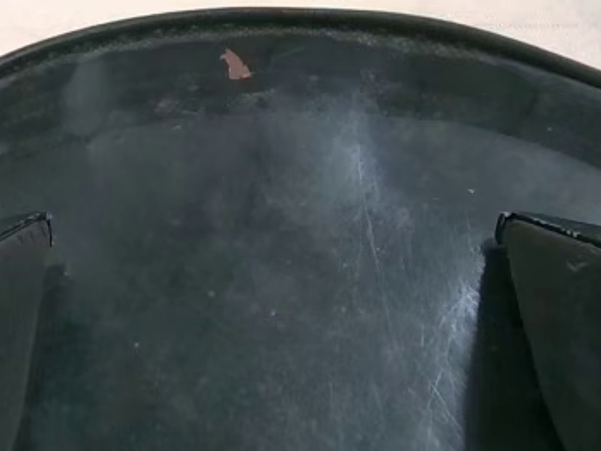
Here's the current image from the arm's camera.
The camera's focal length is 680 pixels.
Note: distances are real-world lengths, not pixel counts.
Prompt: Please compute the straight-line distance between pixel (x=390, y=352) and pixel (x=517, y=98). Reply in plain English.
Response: ~48 mm

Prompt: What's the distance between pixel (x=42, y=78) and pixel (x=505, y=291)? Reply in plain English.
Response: They're about 88 mm apart.

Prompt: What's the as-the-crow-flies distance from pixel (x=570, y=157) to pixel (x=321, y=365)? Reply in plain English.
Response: Close to 54 mm.

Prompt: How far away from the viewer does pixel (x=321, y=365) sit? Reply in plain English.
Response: Its depth is about 98 mm.

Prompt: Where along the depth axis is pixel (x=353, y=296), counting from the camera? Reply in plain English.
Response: I'd estimate 104 mm.

